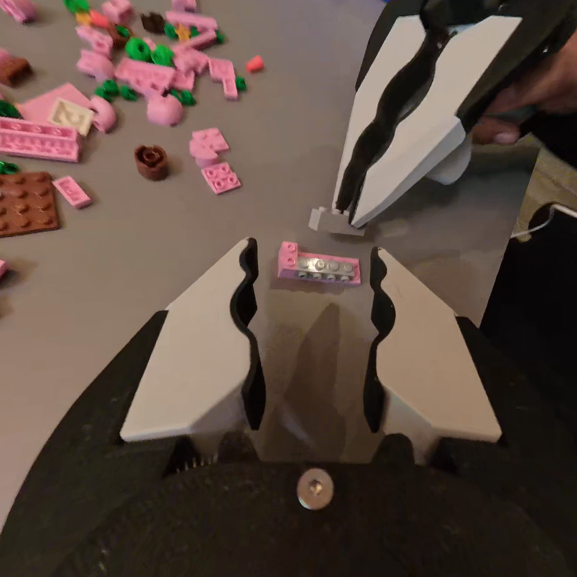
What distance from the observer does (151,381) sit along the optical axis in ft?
0.251

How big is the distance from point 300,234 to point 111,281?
0.099 metres

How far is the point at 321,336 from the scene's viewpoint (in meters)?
0.165

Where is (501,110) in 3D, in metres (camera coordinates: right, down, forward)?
(0.103, -0.086, 0.136)

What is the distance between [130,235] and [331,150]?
5.49 inches

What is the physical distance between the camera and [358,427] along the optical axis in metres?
0.153

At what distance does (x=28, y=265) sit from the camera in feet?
0.495

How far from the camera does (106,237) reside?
16.2 cm

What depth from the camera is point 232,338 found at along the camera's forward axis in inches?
3.39

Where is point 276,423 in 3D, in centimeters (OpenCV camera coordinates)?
(-0.4, 6.1, 14.7)

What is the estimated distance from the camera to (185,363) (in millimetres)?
80

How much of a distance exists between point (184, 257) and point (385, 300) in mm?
110

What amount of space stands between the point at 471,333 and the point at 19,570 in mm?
98

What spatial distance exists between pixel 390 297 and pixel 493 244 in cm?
17.3

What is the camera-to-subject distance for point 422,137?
0.126 meters

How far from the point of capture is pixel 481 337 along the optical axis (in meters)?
0.080

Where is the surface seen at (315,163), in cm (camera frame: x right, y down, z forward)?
(2.0, -8.6, 20.7)

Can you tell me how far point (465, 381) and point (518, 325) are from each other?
0.501ft
